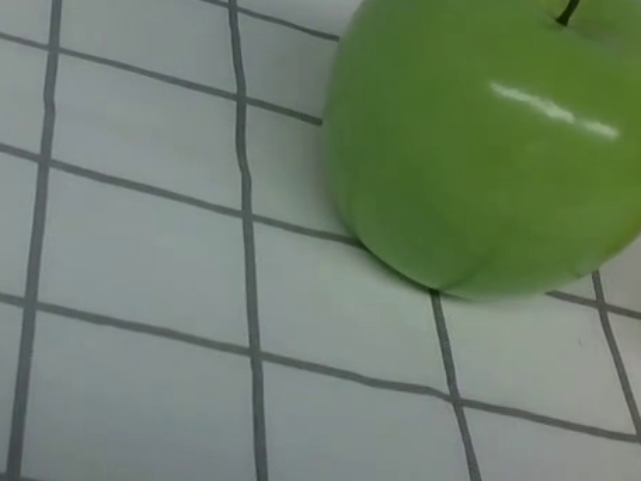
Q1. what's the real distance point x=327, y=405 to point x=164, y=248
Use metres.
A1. Approximately 0.05 m.

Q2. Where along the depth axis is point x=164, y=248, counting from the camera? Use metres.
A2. Approximately 0.26 m.

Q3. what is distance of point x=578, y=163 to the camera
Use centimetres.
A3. Approximately 25 cm.

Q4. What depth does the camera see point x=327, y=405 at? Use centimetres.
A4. Approximately 25 cm.

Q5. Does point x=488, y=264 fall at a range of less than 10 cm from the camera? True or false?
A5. False.

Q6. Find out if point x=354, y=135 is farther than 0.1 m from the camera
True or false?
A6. True.

